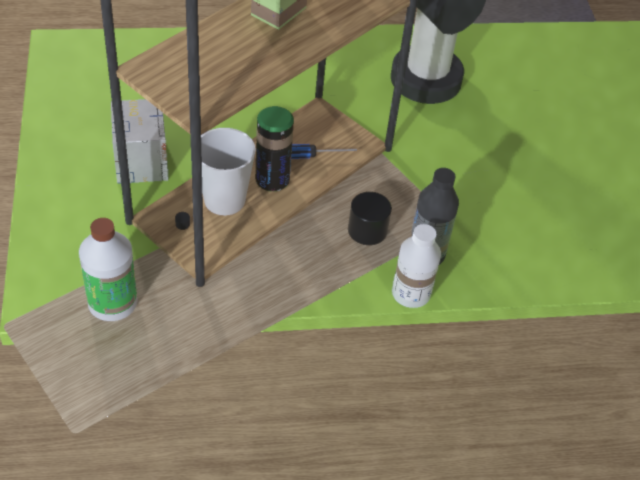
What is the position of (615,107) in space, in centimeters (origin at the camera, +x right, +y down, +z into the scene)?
(50.4, -22.6, 176.1)

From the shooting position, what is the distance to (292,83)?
5.717ft

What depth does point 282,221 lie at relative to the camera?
1533 mm

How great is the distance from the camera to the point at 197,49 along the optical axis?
113.0 centimetres

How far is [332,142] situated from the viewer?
5.399 ft

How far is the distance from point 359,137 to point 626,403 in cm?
121.4

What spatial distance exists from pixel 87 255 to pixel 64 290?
135mm

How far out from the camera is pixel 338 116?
168.5 centimetres

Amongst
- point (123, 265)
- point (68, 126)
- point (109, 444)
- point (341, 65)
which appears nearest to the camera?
point (123, 265)

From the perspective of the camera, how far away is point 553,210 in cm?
159.7

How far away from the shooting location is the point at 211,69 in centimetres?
130.8

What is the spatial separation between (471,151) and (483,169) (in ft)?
0.138

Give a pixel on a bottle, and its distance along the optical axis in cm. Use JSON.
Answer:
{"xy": [417, 268], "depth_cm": 139.0}

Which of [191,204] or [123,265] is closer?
[123,265]

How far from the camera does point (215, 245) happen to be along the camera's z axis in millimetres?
1493

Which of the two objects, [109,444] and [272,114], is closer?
[272,114]

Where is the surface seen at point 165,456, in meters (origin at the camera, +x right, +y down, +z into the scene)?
(-0.347, 0.486, 2.318)

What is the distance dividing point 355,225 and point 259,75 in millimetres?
300
